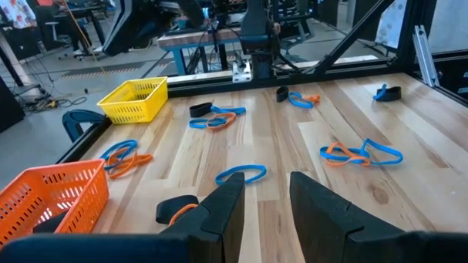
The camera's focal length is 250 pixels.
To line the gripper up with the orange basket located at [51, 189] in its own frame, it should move 29 centimetres to the left and 13 centimetres down.
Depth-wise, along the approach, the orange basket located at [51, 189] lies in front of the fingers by 21 centimetres.
